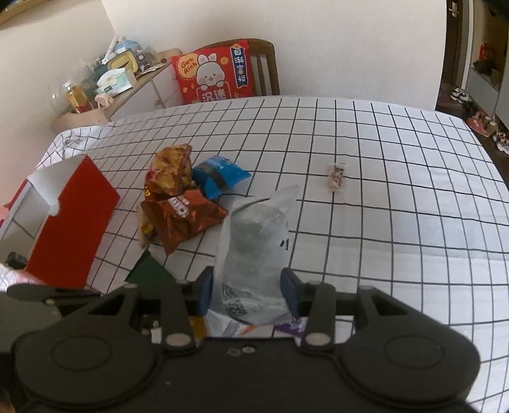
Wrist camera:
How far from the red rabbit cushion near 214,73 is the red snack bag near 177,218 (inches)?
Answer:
34.4
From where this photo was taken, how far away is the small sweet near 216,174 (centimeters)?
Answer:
30.4
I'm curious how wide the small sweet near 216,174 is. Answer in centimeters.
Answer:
5.7
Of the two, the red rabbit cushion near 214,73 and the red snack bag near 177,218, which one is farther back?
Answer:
red rabbit cushion
